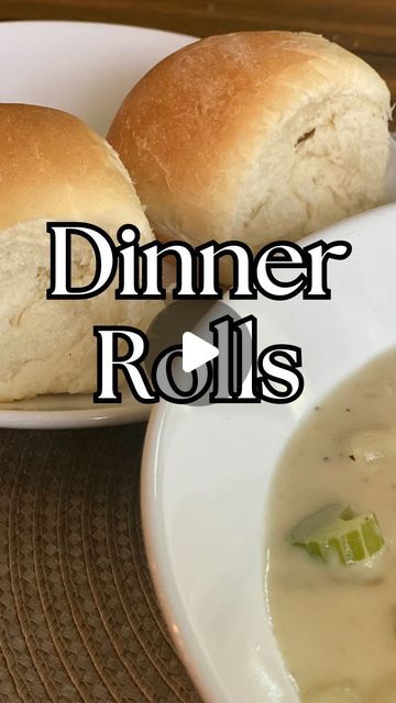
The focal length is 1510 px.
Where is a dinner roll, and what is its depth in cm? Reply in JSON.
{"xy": [255, 137], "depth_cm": 39.1}
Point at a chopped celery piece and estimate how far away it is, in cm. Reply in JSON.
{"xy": [339, 535], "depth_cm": 31.1}
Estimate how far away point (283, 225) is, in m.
0.41
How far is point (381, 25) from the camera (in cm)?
51.0
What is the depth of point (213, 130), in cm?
39.2
